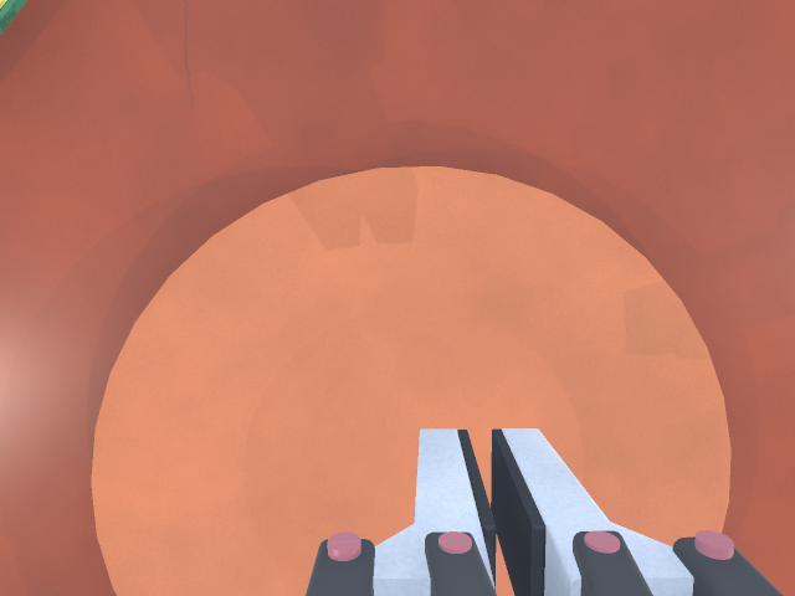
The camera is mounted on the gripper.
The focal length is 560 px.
From the hand's current position, the plate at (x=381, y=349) is to the left.
Along its own axes, the gripper should go toward the surface at (x=88, y=584) by 0.134 metres to the left and 0.078 metres down.
The lateral move that lines the hand up with the surface at (x=13, y=173) is 0.149 metres to the left.
Along where the gripper points, the separation between its tips and the plate is 0.073 metres.
To center the surface at (x=139, y=327) on the tool axis, the gripper moves 0.101 metres to the left and 0.022 metres up.
